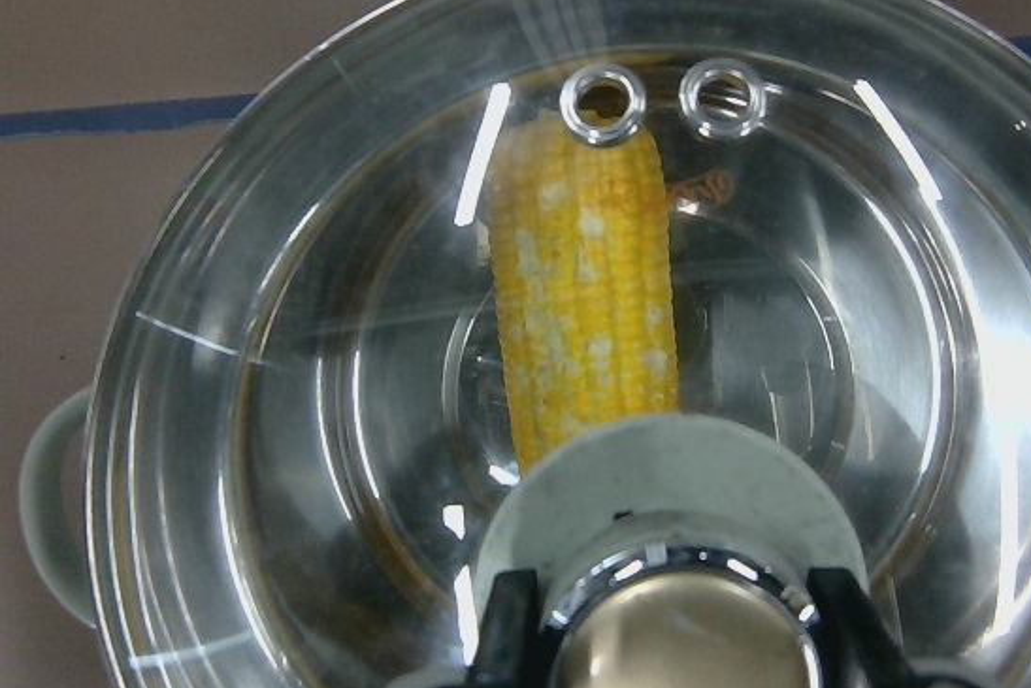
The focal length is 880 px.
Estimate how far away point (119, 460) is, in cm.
19.6
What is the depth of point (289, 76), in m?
0.189
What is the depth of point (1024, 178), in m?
0.194
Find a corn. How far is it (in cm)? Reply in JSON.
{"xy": [579, 255], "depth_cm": 22.0}
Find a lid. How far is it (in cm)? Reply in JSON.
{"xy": [935, 293], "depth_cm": 24.9}
